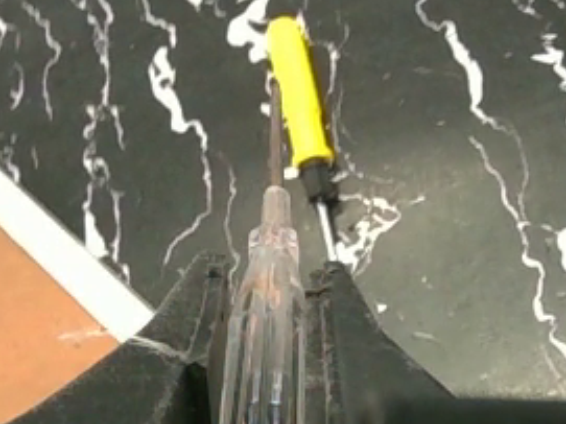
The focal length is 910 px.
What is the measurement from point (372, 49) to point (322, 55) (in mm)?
25

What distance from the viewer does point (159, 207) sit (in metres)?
0.444

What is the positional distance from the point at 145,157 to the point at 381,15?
13.8 cm

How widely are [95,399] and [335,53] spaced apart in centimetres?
37.6

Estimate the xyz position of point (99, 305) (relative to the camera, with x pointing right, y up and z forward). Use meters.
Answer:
(-0.084, -0.043, 0.422)

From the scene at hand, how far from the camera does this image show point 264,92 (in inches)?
17.76

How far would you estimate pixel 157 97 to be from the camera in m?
0.468

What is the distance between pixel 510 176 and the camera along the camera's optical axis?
15.78 inches

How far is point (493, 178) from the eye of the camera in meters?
0.403

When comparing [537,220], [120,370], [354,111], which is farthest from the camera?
[354,111]

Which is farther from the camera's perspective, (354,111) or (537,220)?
(354,111)

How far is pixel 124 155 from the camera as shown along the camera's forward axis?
46.0 centimetres

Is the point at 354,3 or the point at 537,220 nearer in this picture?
the point at 537,220

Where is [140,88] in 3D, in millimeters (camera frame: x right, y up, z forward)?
(-74, 64, 472)

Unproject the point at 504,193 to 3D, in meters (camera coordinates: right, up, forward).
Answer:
(0.098, 0.009, 0.399)

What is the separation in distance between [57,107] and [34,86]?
0.070ft

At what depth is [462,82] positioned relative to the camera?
0.424 m

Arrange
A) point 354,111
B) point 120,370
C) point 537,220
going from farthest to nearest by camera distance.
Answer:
point 354,111, point 537,220, point 120,370

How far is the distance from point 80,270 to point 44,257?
0.72 inches

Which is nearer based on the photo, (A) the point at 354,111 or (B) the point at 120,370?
(B) the point at 120,370

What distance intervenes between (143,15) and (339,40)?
4.44 inches

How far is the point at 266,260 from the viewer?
15.0 cm

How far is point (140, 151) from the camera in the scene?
45.8cm
